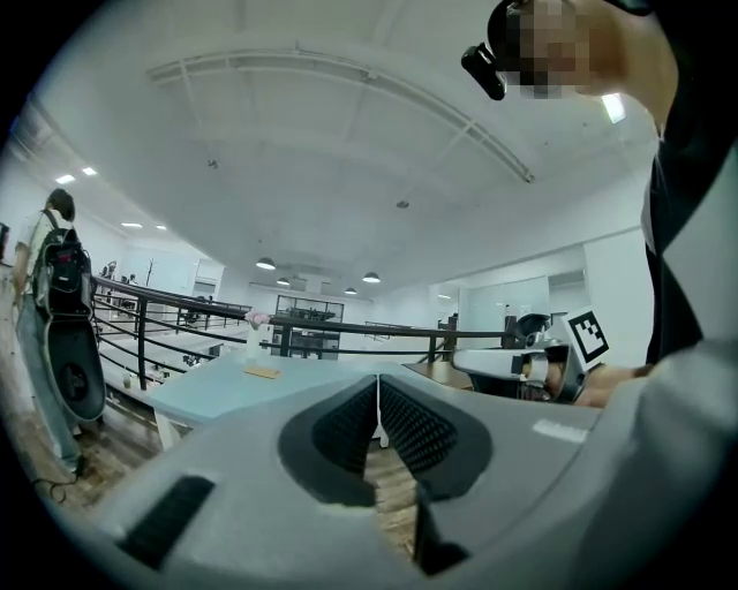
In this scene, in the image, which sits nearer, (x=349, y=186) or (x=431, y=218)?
(x=349, y=186)

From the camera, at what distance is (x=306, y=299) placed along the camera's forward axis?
6.294m

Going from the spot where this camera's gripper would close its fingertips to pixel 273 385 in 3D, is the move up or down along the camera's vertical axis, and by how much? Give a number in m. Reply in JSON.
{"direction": "down", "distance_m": 0.369}

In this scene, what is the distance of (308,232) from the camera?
4.734 m

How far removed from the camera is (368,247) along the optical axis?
17.565 ft

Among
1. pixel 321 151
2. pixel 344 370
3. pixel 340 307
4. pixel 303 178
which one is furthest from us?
pixel 340 307

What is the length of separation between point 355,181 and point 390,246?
2400 mm

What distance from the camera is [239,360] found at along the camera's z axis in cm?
85.6

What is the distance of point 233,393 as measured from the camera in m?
0.487

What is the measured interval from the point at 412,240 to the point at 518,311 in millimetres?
3512

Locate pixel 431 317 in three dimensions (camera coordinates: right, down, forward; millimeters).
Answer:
(1607, 716, 4752)

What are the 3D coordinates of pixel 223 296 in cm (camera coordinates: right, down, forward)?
(-467.1, 13.9, 434.7)

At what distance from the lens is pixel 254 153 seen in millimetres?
2268

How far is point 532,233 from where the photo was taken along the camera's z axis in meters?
2.150

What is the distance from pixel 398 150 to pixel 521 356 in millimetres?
3263

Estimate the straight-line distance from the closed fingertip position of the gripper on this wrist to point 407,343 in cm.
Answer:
334.6

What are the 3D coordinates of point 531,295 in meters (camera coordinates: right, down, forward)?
(3.980, 0.087, 3.557)

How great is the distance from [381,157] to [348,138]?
0.615 metres

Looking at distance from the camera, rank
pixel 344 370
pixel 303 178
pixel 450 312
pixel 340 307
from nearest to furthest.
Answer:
pixel 344 370 → pixel 303 178 → pixel 450 312 → pixel 340 307

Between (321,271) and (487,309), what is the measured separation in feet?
18.975

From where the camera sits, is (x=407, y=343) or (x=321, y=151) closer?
(x=321, y=151)

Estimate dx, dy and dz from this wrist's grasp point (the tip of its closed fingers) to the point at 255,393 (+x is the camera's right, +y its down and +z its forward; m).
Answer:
(-0.476, 0.344, 0.434)

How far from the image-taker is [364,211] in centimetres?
388.7

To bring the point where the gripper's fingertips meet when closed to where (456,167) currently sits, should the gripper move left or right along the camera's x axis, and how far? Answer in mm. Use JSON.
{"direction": "right", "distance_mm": 1391}

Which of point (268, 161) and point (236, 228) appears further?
point (236, 228)

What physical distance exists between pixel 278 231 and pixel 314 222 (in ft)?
4.042

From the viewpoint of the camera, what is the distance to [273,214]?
12.962 ft
